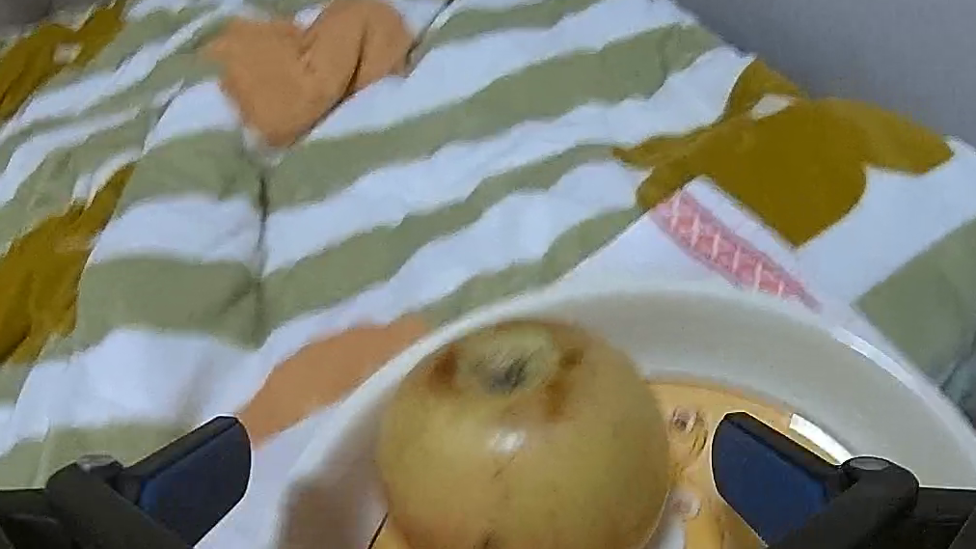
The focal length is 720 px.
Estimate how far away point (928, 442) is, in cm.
17.2
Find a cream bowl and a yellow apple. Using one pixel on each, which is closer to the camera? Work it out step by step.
Cream bowl: at (817, 334), depth ≈ 19.6 cm
Yellow apple: at (525, 459), depth ≈ 14.6 cm
Compare the depths: 14.6 < 19.6
Answer: yellow apple
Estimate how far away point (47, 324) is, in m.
0.486
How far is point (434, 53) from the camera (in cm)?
71.2
